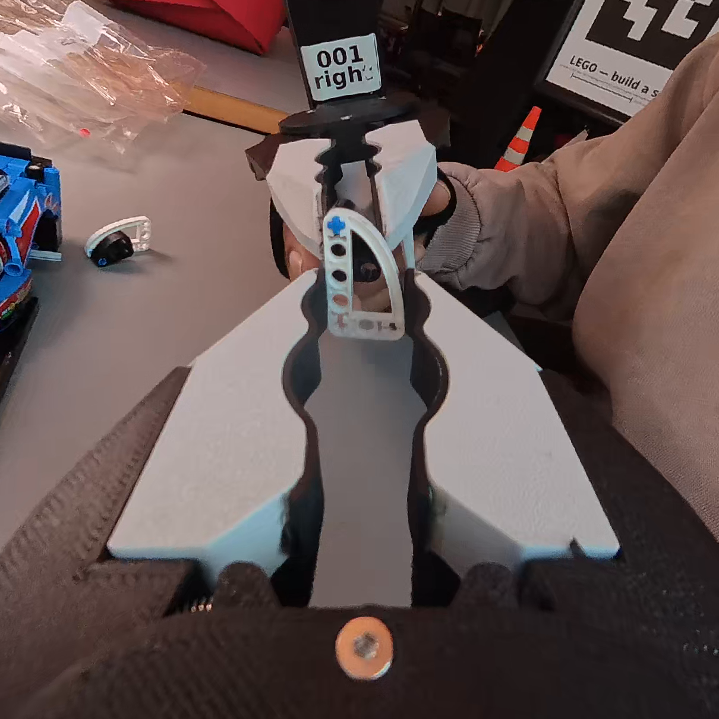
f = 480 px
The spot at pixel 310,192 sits sixteen centimetres from the camera.
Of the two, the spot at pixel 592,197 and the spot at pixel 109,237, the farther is the spot at pixel 592,197.
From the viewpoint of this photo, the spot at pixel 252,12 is seventy-nine centimetres away.
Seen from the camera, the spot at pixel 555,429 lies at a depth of eight centimetres.
